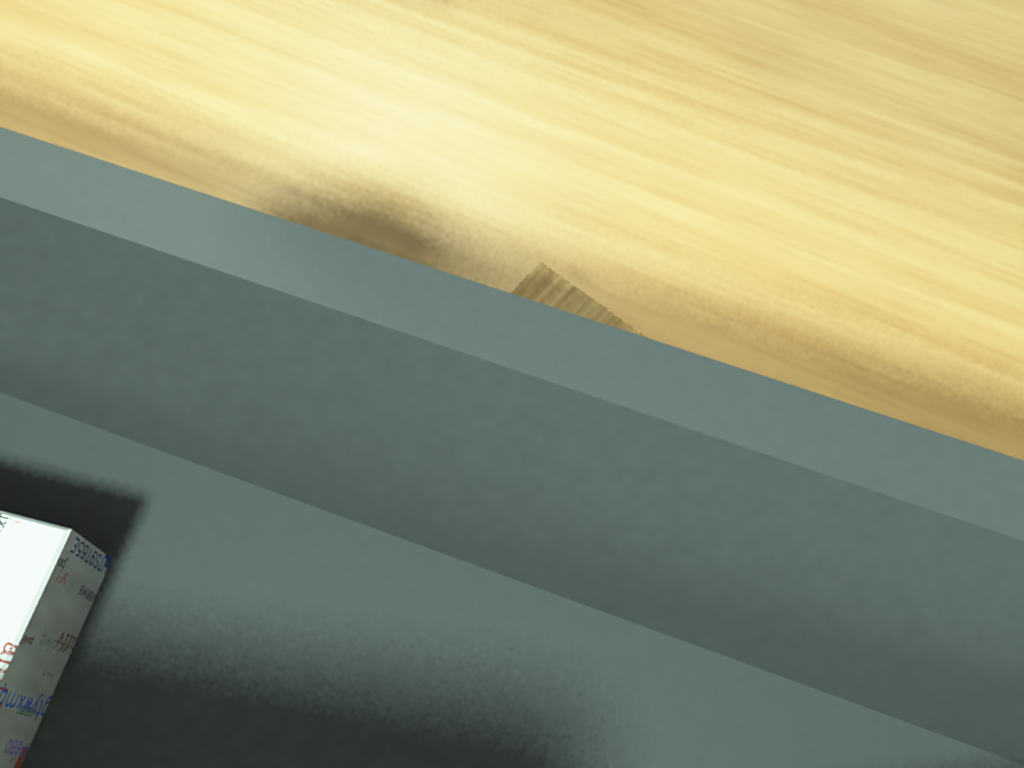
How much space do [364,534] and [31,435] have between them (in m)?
0.093

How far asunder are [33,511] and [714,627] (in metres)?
0.171

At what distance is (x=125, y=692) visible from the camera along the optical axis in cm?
22.3

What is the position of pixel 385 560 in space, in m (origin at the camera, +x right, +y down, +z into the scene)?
(-0.032, 0.044, 0.238)

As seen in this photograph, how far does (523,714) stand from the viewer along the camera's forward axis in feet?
0.732

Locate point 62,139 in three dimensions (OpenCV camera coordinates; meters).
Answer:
(-0.140, -0.076, 0.294)

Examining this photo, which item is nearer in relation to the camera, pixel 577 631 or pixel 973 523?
pixel 973 523

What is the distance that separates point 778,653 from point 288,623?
11.6cm

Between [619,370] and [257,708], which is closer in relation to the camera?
[619,370]

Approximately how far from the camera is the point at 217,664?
0.741ft

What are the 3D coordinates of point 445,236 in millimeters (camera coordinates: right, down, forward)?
(-20, -44, 283)

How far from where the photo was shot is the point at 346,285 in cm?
13.6

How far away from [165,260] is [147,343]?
0.135 ft

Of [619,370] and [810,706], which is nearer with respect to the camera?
[619,370]

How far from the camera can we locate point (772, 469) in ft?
0.428

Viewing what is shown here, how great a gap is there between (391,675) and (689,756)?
0.238 feet

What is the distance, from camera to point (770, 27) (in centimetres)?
32.3

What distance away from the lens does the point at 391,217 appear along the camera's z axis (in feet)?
0.936

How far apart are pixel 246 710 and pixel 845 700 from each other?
14.2cm

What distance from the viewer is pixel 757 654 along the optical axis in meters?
0.218

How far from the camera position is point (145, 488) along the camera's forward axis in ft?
0.800

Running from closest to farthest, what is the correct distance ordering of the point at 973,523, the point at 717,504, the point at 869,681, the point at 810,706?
the point at 973,523 → the point at 717,504 → the point at 869,681 → the point at 810,706

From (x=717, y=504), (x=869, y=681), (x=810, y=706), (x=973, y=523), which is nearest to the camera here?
(x=973, y=523)
